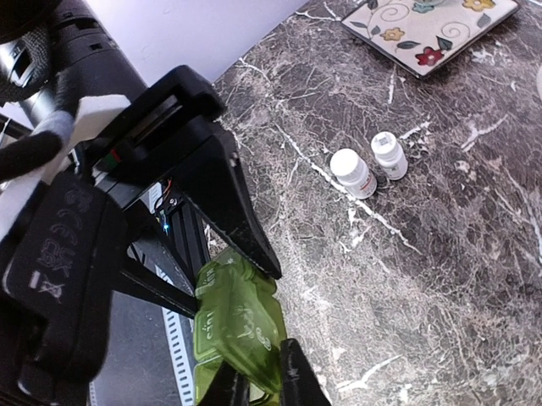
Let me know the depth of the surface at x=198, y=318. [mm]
130 mm.
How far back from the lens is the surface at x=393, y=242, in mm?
264 mm.
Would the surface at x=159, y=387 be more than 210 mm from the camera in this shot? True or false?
True.
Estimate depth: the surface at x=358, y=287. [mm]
270 mm.
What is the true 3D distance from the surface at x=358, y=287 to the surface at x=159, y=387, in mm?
351 mm.
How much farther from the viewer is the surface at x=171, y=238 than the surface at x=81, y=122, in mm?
426 mm.
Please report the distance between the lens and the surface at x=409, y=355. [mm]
214 mm.
